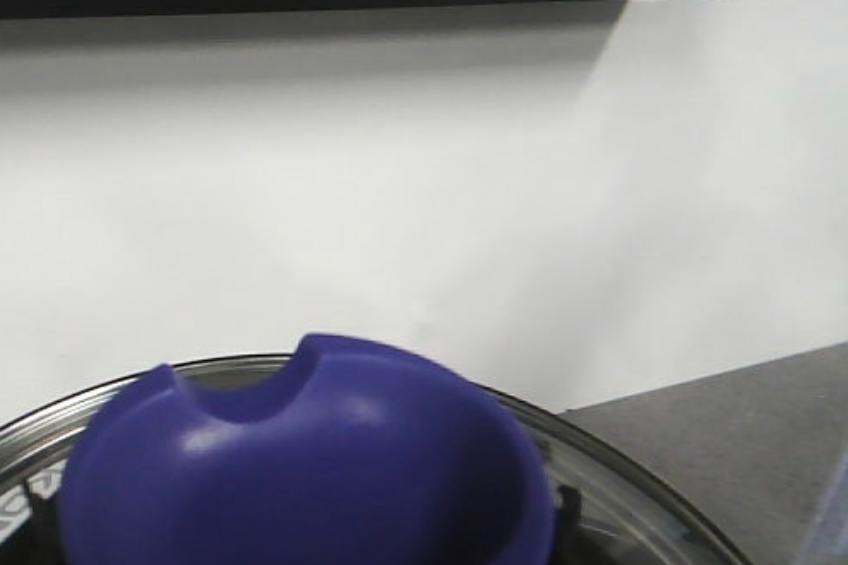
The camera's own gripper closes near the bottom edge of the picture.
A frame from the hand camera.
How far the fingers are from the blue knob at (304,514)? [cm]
My estimate: 1.1 cm.
